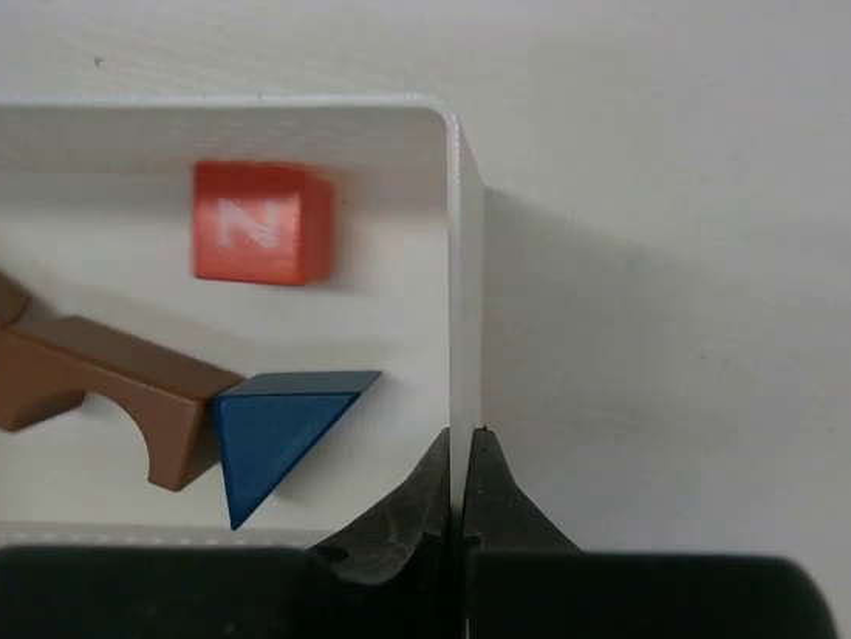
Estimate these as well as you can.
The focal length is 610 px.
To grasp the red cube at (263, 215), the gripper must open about 40 mm.
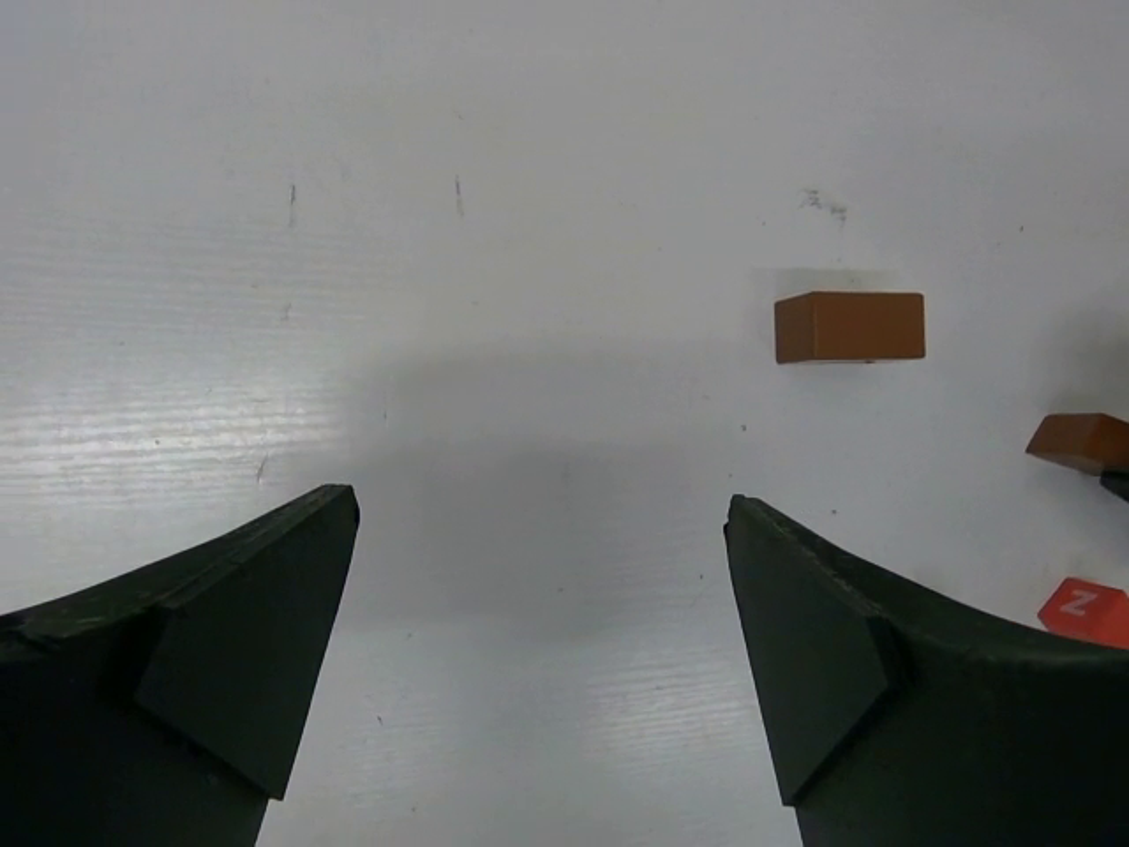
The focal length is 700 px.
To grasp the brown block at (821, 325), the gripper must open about 30 mm.
